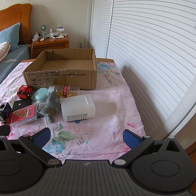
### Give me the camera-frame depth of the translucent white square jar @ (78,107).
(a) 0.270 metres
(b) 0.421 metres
a

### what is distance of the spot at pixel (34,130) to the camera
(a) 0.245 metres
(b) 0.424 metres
a

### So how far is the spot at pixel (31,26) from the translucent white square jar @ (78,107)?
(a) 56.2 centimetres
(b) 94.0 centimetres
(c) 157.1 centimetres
c

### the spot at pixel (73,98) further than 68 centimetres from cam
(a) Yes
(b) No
b

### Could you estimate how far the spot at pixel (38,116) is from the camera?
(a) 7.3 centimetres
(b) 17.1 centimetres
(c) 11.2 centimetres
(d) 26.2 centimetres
d

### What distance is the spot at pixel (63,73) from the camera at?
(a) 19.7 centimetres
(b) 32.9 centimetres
b

